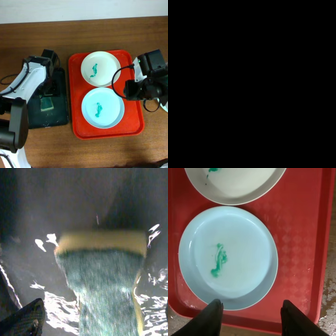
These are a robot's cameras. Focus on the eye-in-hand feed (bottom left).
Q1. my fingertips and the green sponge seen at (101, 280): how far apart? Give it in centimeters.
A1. 1.6 cm.

